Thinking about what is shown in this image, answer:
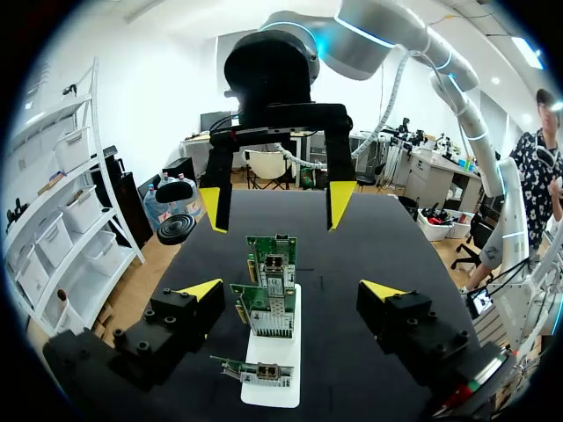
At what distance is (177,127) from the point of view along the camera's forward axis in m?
2.18

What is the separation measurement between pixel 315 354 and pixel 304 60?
347 mm

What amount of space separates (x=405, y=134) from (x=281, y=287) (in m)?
2.10

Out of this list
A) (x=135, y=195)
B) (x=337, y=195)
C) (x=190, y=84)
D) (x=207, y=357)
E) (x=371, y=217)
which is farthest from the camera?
(x=190, y=84)

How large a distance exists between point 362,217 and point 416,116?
295.8 centimetres

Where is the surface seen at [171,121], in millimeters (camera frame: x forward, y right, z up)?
(2035, -1712, 1357)

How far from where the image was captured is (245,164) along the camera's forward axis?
3.10 metres

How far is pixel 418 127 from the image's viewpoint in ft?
7.41

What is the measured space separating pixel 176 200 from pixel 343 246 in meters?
1.29

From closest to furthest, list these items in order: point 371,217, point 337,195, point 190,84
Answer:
point 337,195, point 371,217, point 190,84

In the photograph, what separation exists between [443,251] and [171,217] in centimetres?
248.2

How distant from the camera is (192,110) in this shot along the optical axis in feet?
7.91

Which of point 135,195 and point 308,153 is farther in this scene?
point 308,153

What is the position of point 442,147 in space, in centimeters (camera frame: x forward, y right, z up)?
(197.0, 234.7, 104.2)

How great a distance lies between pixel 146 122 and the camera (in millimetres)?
1574

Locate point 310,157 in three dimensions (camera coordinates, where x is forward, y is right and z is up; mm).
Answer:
(2622, 309, 842)

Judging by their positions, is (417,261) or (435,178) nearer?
(417,261)

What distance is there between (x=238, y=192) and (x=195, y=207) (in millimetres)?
1467

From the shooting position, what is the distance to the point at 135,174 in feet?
5.23

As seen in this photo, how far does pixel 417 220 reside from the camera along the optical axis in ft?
5.27

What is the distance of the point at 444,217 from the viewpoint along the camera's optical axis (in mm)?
1460

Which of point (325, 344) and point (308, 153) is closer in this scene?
point (325, 344)

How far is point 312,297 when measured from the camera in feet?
1.03
